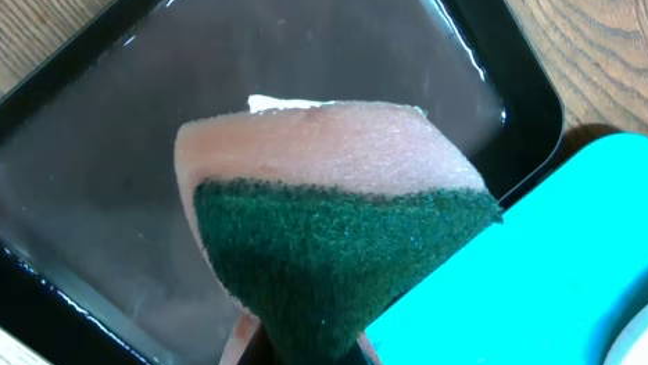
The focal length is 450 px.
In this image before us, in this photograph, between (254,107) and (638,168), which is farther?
(638,168)

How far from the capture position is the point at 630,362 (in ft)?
1.061

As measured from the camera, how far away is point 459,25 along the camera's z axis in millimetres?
244

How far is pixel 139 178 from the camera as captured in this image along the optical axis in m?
0.226

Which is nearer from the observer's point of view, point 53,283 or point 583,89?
point 53,283

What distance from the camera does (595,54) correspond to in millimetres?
276

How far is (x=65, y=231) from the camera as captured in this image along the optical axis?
22.3 centimetres

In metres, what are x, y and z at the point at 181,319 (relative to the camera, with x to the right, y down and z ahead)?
(-0.082, 0.078, 0.253)

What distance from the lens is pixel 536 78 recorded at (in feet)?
0.750

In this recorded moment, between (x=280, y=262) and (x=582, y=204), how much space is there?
28.5cm

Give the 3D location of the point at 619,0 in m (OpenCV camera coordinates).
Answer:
(0.173, -0.107, 0.270)

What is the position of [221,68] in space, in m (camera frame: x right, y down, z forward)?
(-0.051, -0.057, 0.221)

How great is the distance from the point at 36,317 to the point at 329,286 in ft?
0.669

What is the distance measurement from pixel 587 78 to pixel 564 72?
0.058 feet

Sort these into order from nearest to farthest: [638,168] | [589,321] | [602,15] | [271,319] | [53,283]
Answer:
[271,319], [53,283], [602,15], [638,168], [589,321]

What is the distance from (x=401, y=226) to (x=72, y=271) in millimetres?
213

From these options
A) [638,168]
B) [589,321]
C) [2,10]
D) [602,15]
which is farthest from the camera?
[589,321]

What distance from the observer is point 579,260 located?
313 millimetres

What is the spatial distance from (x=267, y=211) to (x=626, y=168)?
0.304m

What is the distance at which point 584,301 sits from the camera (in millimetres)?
324

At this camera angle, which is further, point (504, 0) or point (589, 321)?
point (589, 321)

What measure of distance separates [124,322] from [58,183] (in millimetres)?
85

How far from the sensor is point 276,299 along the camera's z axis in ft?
0.245
